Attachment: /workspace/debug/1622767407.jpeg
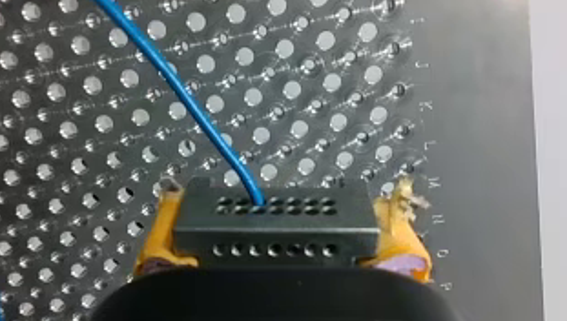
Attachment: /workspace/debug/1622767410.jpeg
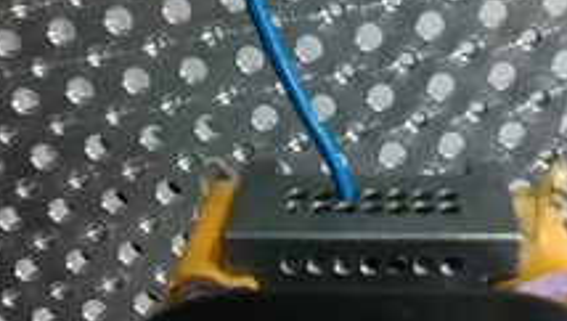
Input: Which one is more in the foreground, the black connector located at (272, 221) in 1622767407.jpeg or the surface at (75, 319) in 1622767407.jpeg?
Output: The black connector located at (272, 221) in 1622767407.jpeg.
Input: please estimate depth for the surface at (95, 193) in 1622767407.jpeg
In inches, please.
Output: Roughly 11.7 inches.
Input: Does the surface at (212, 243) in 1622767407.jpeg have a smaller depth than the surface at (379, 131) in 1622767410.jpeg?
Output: Yep.
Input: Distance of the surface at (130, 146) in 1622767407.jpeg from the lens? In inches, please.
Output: Roughly 11.3 inches.
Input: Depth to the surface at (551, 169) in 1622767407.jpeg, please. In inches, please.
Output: Roughly 11.3 inches.
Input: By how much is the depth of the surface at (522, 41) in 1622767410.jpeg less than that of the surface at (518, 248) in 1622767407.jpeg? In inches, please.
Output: 1.8 inches.
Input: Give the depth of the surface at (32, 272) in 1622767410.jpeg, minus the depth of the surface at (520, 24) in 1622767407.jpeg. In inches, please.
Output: 1.9 inches.
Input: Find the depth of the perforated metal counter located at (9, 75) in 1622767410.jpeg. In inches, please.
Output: Roughly 11.1 inches.
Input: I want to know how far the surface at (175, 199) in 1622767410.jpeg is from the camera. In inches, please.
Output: Roughly 11.2 inches.
